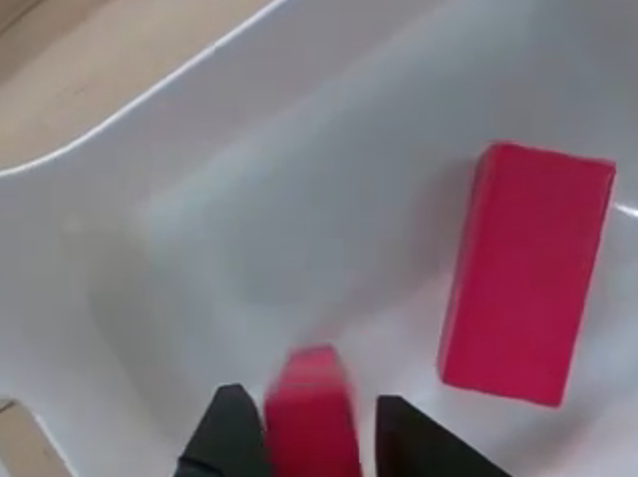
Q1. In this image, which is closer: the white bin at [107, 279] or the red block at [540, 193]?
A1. red block

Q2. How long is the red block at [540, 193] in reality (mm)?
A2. 59

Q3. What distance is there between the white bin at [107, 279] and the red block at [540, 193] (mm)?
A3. 127

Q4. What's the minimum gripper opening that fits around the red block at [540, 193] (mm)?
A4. 31

